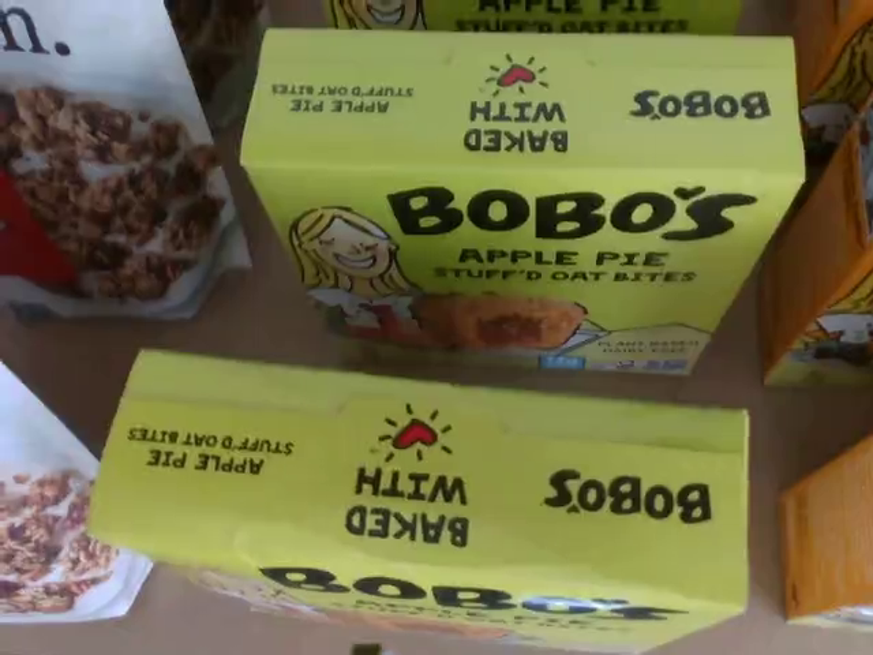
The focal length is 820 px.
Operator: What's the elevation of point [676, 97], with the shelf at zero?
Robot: Approximately 14.9 centimetres
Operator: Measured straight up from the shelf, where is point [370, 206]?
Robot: Approximately 13.0 centimetres
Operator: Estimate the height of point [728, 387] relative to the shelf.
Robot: Approximately 0.0 centimetres
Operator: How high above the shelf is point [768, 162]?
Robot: Approximately 14.9 centimetres
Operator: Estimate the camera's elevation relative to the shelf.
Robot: Approximately 34.5 centimetres
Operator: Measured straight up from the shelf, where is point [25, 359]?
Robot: Approximately 0.0 centimetres
